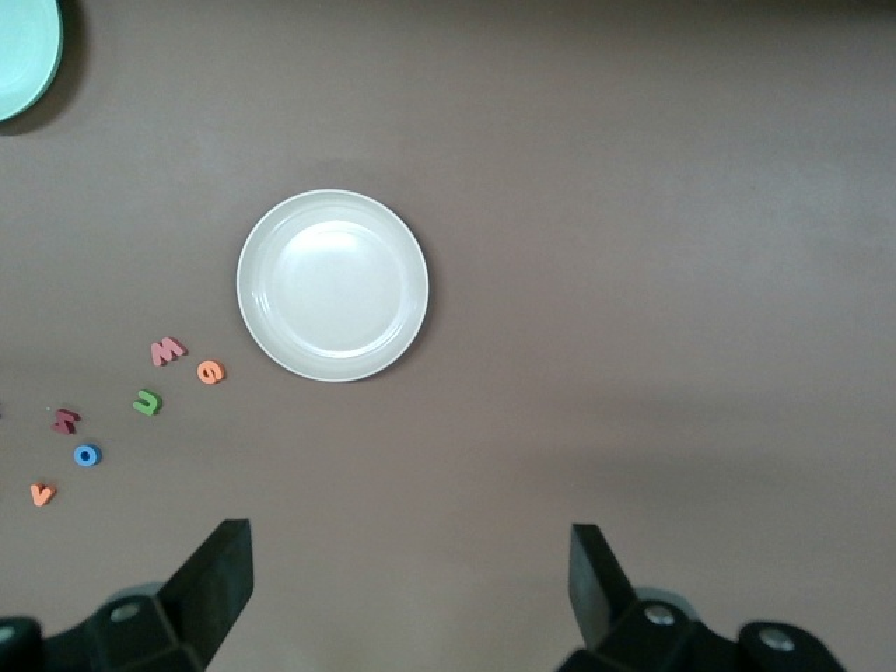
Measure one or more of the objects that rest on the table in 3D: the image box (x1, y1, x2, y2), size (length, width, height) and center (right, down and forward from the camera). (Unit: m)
- white plate: [237, 189, 428, 382], [0.195, 0.192, 0.021], [-0.120, -0.052, 0.575] m

